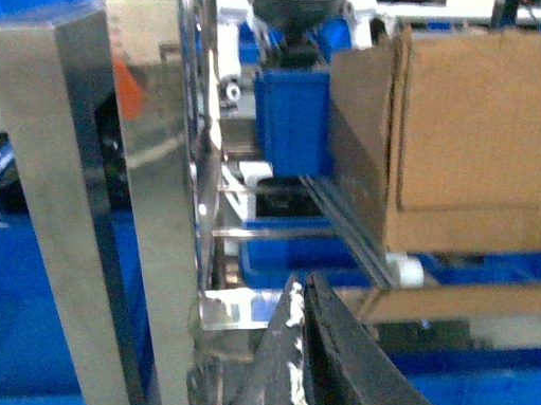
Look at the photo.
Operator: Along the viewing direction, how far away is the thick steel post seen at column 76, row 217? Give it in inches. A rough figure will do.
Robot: 10 in
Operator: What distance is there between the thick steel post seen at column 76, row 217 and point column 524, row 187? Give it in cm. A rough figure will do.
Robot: 36 cm
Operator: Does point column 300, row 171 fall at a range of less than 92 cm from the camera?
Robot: yes
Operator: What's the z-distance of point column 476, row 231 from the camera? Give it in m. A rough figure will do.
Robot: 0.39 m
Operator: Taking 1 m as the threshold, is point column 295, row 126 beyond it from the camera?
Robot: no
